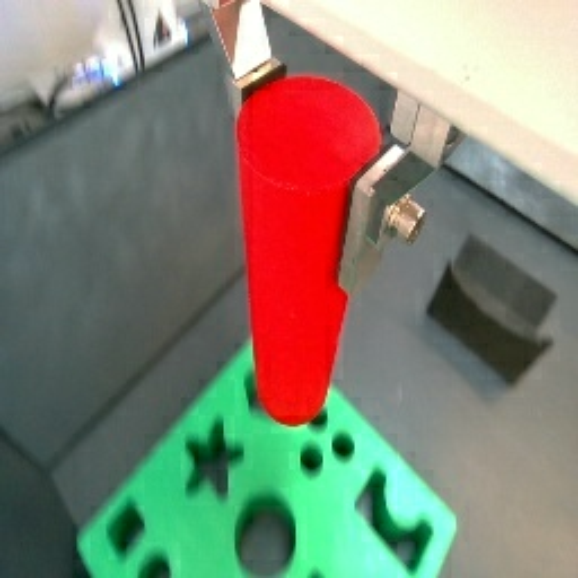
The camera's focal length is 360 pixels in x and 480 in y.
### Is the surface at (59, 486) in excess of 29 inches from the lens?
No.

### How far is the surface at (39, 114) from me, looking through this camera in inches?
27 inches.

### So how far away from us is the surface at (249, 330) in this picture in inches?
17 inches.

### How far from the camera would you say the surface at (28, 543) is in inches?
11 inches.

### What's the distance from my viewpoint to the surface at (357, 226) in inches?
4 inches.

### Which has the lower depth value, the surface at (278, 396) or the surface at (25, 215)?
The surface at (278, 396).

